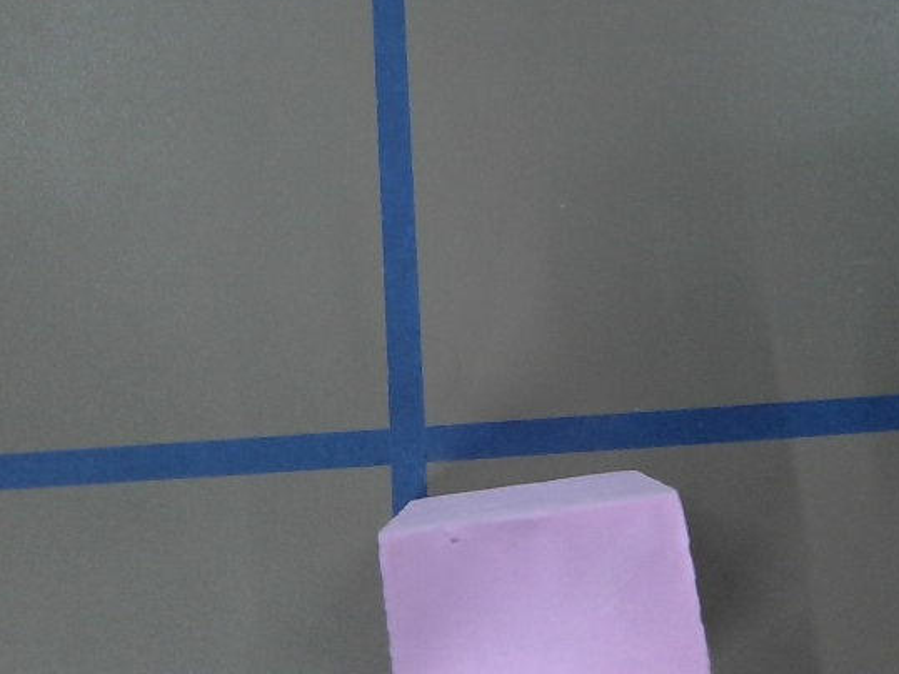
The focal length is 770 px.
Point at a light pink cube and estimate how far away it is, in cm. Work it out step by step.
Pixel: (564, 574)
Endpoints: (382, 573), (693, 573)
Apparent size = 693 - 382 = 311 px
True size: about 6.3 cm
Depth = focal length * true size / apparent size = 770 * 6.3 / 311 = 15.6 cm
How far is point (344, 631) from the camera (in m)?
0.21
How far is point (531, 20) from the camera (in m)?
0.24
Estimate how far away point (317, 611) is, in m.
0.21
